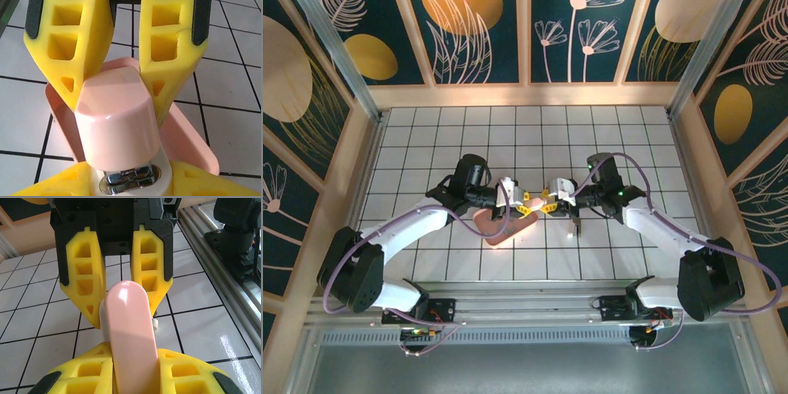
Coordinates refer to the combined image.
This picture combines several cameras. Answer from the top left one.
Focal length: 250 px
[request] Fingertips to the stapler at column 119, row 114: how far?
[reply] That's about 1.4 inches.
